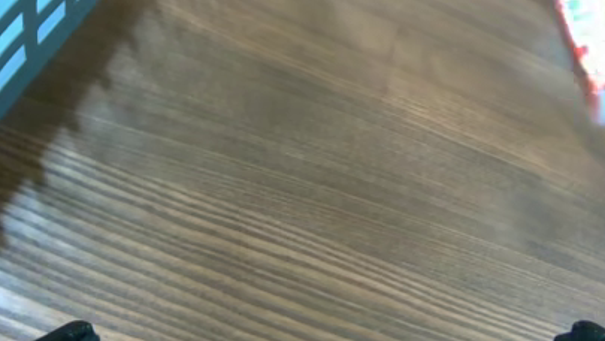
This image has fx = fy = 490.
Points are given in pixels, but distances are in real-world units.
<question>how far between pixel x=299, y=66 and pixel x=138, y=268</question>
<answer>about 18.8 cm</answer>
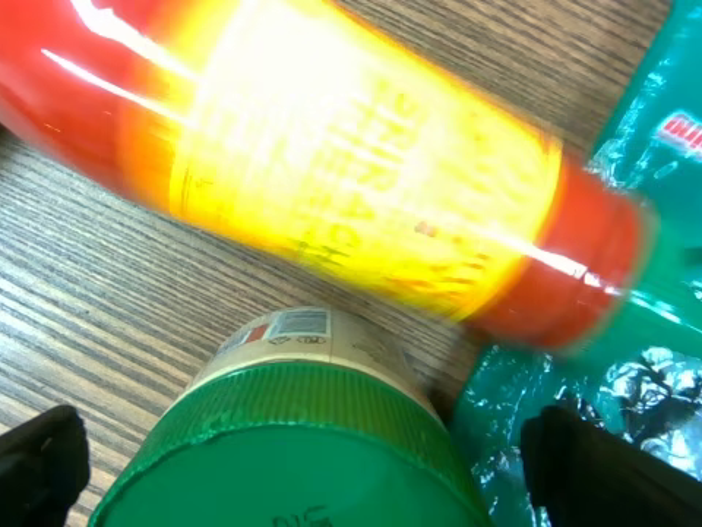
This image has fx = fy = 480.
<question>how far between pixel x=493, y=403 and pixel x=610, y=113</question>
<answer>about 9.1 cm</answer>
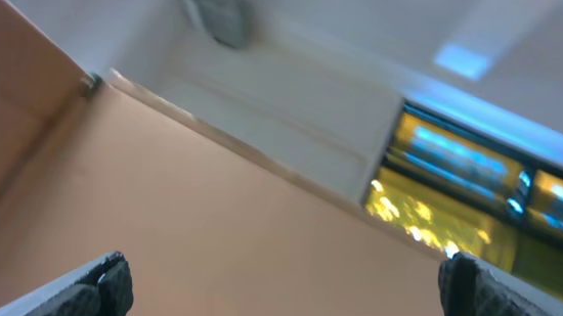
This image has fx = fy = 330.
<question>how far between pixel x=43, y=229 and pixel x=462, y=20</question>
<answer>about 212.3 cm</answer>
